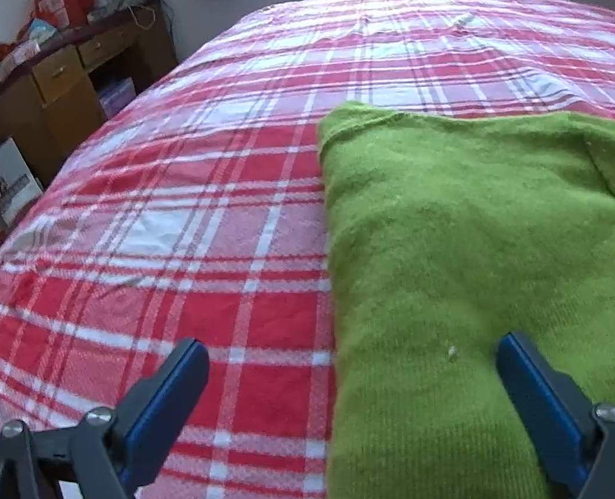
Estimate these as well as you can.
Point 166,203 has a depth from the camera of 24.7 centimeters.
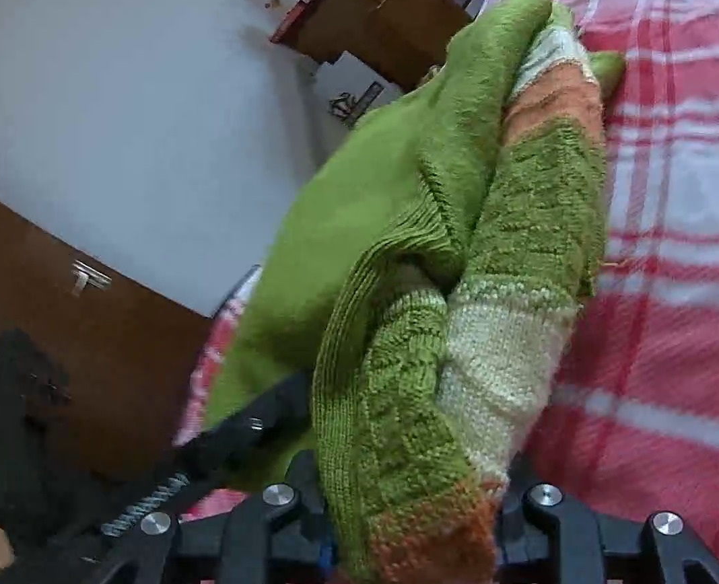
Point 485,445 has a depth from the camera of 7.6 centimeters.
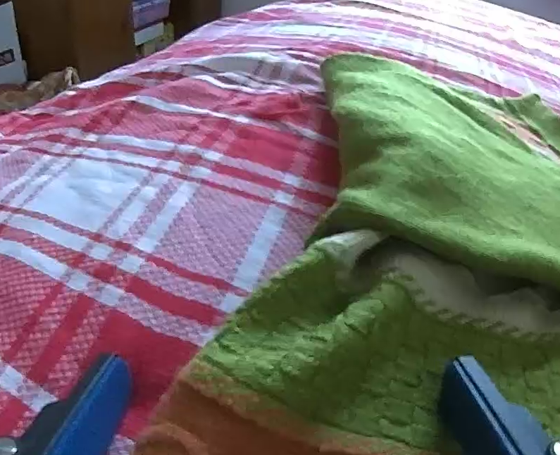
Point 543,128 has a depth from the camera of 27.2 centimeters.
